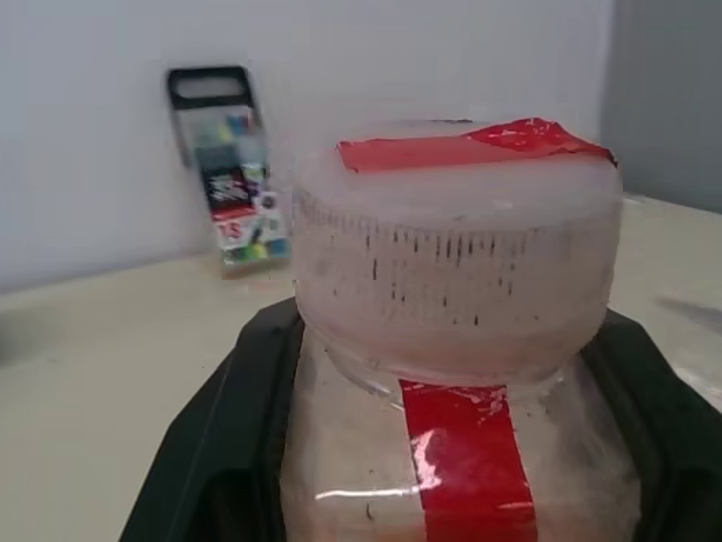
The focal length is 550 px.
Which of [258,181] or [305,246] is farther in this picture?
[258,181]

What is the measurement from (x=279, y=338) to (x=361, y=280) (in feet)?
0.063

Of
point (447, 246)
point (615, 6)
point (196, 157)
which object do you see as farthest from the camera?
point (615, 6)

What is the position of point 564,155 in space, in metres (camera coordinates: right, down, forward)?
(0.025, -0.015, 0.067)

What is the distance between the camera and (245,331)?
7.8cm

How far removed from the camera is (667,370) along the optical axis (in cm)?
6.8

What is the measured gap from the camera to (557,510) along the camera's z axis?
0.198 feet

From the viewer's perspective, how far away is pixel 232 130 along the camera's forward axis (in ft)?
1.679

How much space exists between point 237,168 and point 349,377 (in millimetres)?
459

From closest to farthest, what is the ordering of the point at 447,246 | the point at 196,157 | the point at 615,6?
the point at 447,246, the point at 196,157, the point at 615,6

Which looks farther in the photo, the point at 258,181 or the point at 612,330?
the point at 258,181

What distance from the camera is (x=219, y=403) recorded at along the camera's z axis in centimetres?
6.6

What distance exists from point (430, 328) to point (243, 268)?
476 mm

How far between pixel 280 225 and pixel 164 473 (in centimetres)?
45.5

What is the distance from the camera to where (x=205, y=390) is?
2.86 inches

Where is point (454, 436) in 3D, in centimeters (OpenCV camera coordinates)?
(1.1, 1.9, 6.4)

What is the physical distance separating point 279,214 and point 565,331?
18.14 inches

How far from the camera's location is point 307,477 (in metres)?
0.064

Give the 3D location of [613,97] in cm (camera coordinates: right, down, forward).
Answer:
(37.2, -25.6, 77.8)

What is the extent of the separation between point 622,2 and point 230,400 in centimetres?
87.1

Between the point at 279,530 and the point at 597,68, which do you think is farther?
the point at 597,68

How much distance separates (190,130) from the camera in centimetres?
49.7

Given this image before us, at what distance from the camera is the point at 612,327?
75 millimetres
